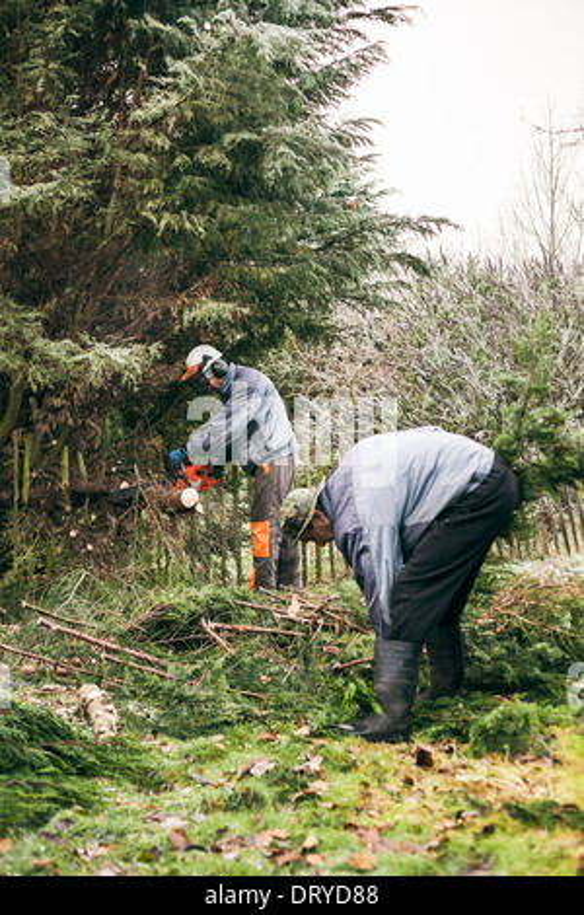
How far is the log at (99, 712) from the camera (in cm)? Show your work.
Edges: (88, 683), (112, 737)
Physical span ~ 30.1 cm
Span in pixels = sqrt((112 - 88)**2 + (737 - 683)**2) = 59 px
Focal length ~ 700 px
Depth = focal length * physical span / span in pixels = 700 * 30.1 / 59 = 357.1 cm
